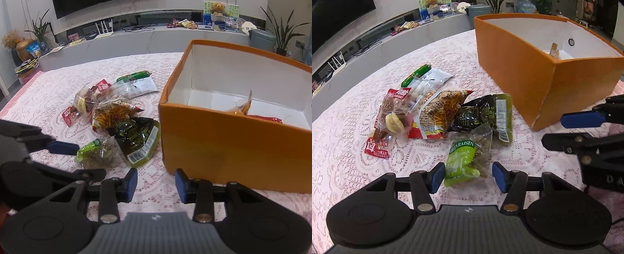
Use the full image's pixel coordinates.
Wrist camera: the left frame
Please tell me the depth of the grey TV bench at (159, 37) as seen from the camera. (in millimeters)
1367 mm
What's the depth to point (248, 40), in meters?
1.200 m
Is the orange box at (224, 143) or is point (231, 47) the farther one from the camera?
point (231, 47)
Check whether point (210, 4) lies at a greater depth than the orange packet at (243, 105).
yes
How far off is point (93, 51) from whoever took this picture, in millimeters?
1516 mm
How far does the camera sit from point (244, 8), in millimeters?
1164 mm
